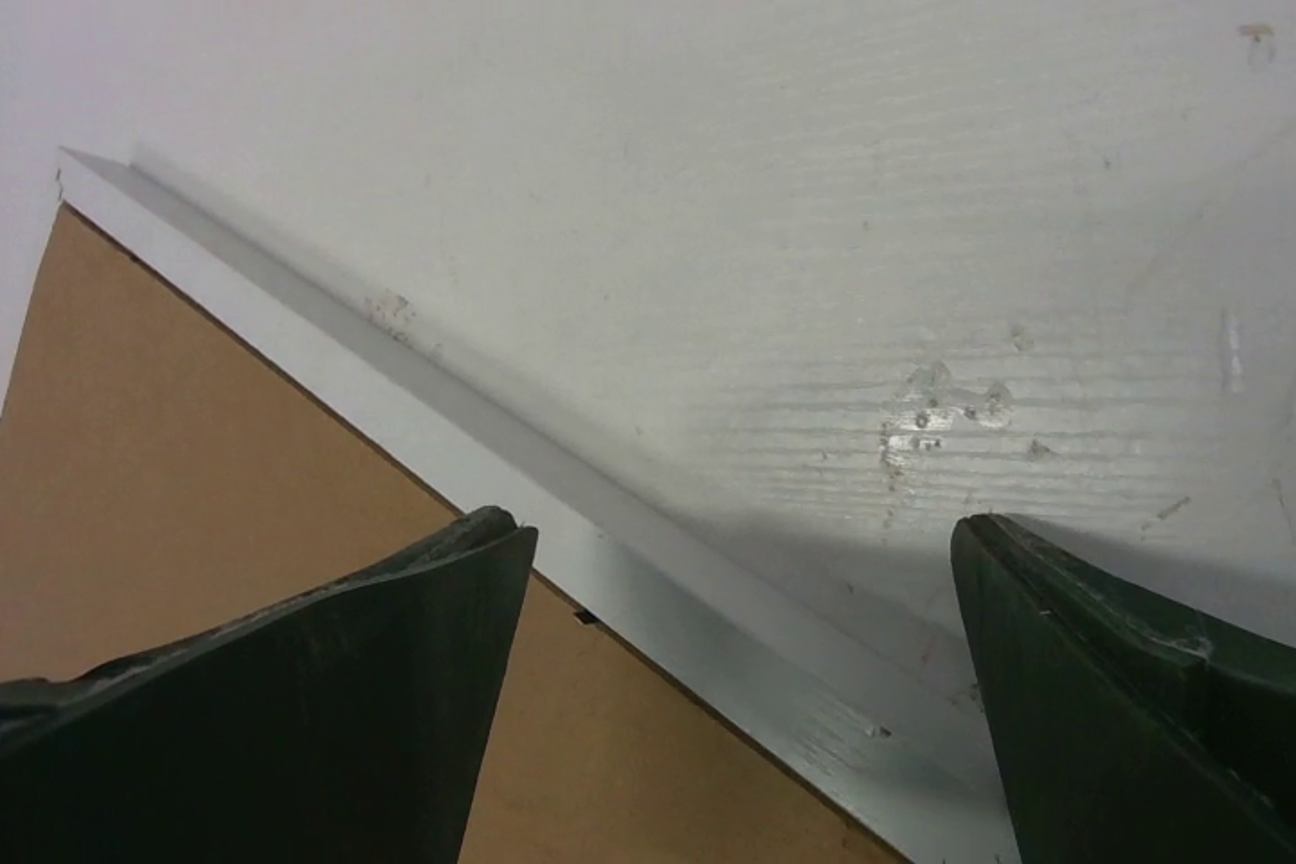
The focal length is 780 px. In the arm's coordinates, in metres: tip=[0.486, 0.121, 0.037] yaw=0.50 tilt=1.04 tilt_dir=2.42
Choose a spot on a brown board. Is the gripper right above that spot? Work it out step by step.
Brown board: at (195, 495)
Going straight down, the gripper lands at: (797, 521)
Offset right in the image ≈ -0.214 m
Offset up in the image ≈ 0.005 m
Image right, in the arm's axes = (cos(yaw), sin(yaw)) = (cos(0.50), sin(0.50)) = (0.878, 0.479)
Image up, in the arm's axes = (-sin(yaw), cos(yaw)) = (-0.479, 0.878)
Move = offset right · image right + offset up · image up = -0.214 · (0.878, 0.479) + 0.005 · (-0.479, 0.878) = (-0.190, -0.098) m
Target = tip + move = (0.486, 0.121) + (-0.190, -0.098) = (0.296, 0.023) m
Length of the move = √((-0.190)² + (-0.098)²) = 0.214 m
Lined up (within 0.02 m)? 0.214 ≥ 0.02, so no
